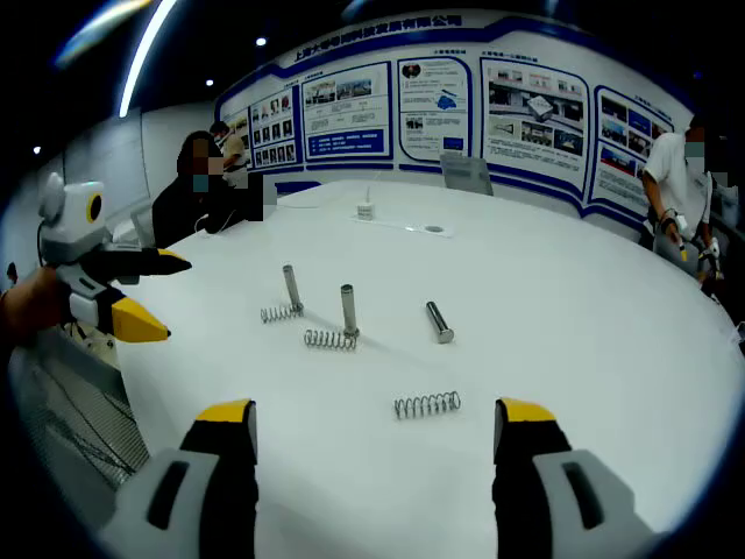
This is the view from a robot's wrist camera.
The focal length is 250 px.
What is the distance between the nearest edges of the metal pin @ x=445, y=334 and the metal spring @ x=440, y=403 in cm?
6.2 centimeters
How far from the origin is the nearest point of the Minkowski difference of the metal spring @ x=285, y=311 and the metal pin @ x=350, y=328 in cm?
6.6 centimeters
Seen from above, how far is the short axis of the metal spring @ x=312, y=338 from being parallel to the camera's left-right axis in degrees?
88°
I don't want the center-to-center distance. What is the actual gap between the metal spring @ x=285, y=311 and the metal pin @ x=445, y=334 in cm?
14.7 centimeters
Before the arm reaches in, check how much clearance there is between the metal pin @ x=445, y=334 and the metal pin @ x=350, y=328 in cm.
7.6 centimeters
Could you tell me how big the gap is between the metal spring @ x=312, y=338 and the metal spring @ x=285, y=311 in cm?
4.3 centimeters
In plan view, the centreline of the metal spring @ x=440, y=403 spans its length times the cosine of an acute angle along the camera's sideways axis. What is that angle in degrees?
0°
